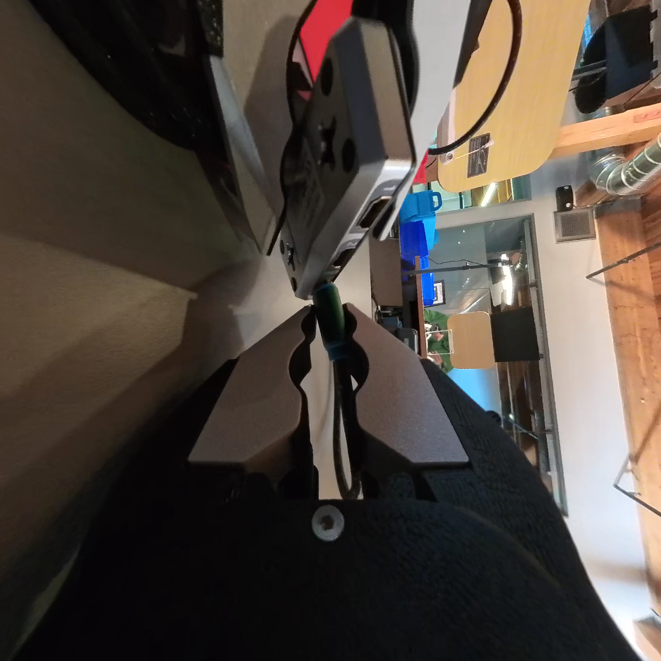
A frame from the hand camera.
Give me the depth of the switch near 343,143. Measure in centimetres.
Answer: It's about 7.1 centimetres away.
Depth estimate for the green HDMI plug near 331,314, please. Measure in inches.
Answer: About 4.7 inches from the camera.
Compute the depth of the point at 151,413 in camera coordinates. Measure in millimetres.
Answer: Around 82 millimetres.
